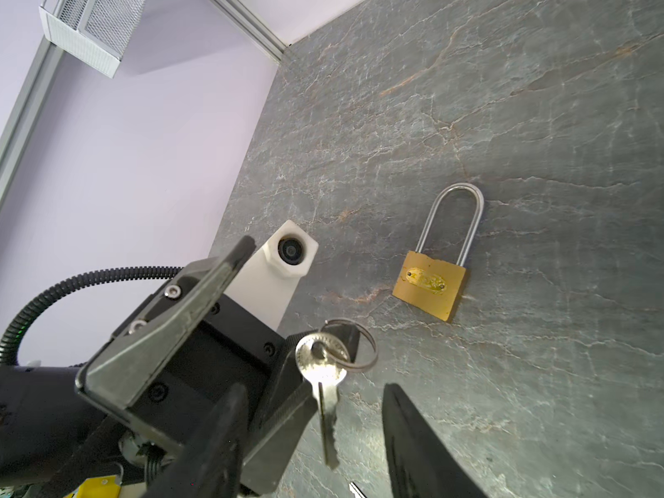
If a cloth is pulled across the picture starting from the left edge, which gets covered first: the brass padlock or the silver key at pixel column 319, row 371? the silver key
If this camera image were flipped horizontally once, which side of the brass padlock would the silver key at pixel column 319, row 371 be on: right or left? right
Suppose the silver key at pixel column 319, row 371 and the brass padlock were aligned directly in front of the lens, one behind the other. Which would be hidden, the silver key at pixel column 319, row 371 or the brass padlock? the brass padlock
